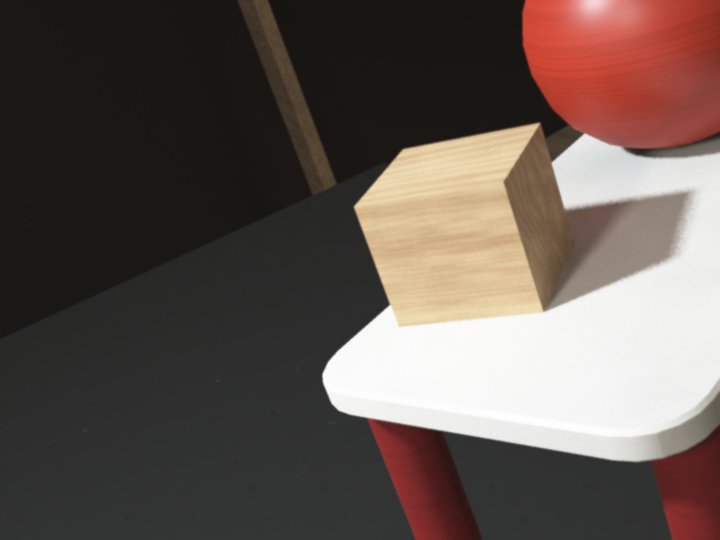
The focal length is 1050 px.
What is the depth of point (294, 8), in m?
3.10
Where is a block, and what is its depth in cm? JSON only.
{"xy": [468, 228], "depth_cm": 25.5}
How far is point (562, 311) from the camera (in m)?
0.26
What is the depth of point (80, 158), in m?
2.87
